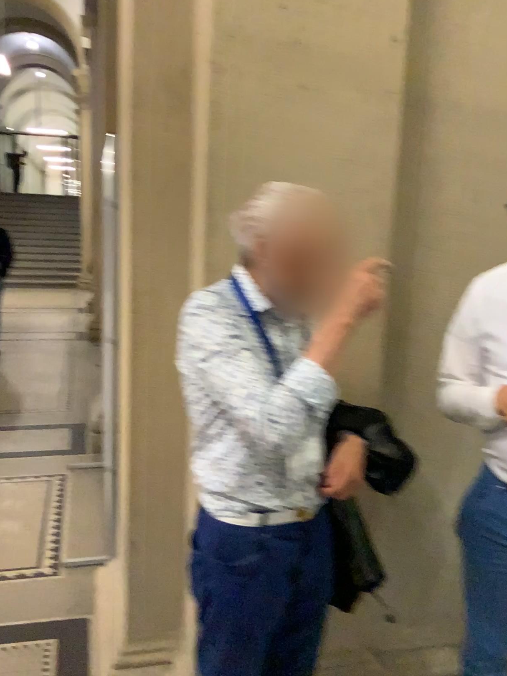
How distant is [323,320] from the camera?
1.27m

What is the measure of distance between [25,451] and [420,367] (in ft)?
10.6

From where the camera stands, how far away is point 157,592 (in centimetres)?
207

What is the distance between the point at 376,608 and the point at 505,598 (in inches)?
22.0

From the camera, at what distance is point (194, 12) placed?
172 cm

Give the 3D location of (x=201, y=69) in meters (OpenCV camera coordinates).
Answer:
(-0.13, -0.68, 1.68)

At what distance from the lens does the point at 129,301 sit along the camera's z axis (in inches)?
79.1

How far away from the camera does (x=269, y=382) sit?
1.34 m

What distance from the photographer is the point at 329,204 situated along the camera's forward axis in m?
1.80

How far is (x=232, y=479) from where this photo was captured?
136cm

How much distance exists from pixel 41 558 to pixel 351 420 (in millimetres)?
2077

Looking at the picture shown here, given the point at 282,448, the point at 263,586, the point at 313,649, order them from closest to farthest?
the point at 282,448, the point at 263,586, the point at 313,649

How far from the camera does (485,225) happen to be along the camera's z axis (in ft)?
6.70

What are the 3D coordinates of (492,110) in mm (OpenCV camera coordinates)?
(712, -679, 1988)

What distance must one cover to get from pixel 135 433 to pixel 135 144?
0.86 meters

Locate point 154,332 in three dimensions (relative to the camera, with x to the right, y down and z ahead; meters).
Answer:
(-0.29, -0.02, 1.94)

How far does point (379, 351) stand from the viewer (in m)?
2.00

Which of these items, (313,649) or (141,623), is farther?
(141,623)

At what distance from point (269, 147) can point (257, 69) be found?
0.20 metres

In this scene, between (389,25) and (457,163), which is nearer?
(389,25)

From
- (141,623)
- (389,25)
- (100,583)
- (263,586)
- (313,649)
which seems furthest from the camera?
(100,583)

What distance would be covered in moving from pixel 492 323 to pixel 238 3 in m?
1.01

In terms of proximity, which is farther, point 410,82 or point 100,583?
point 100,583
